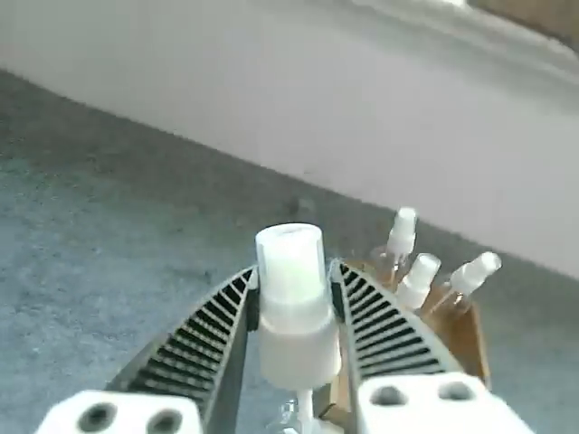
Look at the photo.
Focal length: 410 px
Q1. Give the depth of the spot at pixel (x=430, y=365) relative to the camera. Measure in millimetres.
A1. roughly 86 mm

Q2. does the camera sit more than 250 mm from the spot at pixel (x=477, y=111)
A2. yes

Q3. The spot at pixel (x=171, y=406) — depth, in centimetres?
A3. roughly 7.3 cm

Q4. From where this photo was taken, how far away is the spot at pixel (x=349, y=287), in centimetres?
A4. roughly 11.7 cm

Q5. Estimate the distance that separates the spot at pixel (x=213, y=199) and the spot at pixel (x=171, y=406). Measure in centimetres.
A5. roughly 45.3 cm

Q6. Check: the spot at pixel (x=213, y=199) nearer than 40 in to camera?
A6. yes

